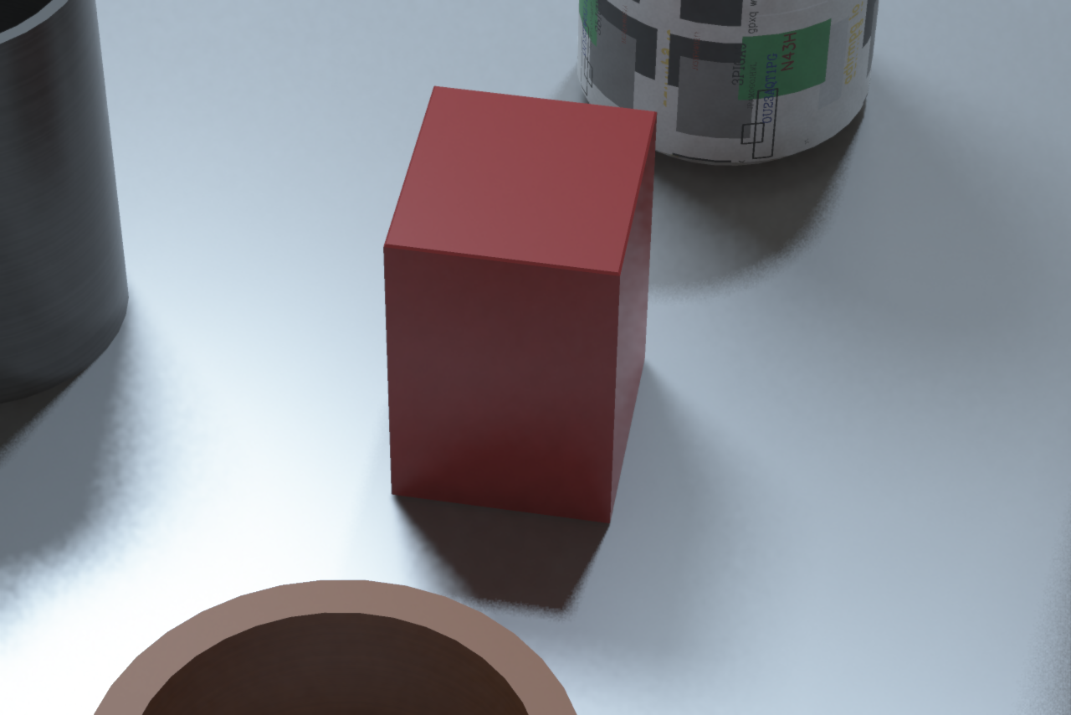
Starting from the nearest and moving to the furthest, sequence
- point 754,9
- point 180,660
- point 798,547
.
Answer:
point 180,660 → point 798,547 → point 754,9

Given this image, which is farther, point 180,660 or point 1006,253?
point 1006,253

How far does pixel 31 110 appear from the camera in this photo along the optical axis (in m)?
0.63

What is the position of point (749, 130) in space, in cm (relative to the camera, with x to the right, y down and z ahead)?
(5.2, -5.5, 72.7)

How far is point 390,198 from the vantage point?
0.73 meters

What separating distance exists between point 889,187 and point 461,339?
15.7cm

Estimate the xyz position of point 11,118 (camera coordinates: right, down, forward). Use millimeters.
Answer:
(-110, -50, 628)

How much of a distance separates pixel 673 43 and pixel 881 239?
0.227 ft

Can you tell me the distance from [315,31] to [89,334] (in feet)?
0.44

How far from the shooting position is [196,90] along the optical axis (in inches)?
29.98

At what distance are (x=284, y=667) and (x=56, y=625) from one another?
74 mm

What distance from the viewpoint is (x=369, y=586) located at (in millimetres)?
576

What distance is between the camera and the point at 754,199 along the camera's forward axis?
73.3 cm

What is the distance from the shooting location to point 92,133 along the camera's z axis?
0.65m

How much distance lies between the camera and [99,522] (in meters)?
0.65

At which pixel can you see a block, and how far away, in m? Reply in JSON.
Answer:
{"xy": [519, 302], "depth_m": 0.613}

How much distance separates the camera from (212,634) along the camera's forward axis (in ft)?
1.86

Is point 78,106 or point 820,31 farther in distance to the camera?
point 820,31
